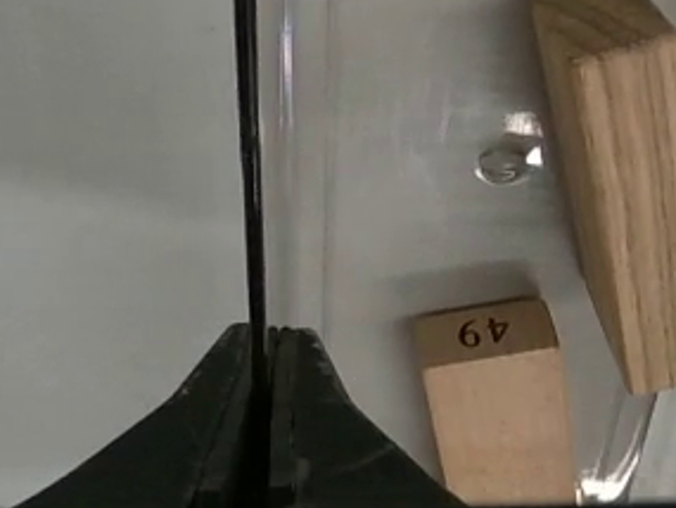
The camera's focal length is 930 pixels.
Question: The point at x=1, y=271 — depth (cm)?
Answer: ~17.6cm

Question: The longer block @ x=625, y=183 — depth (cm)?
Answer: ~12.9cm

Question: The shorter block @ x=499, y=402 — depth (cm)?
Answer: ~17.0cm

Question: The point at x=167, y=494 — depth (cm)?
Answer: ~8.1cm

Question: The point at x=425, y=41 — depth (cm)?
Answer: ~15.0cm

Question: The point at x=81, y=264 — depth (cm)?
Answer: ~17.4cm

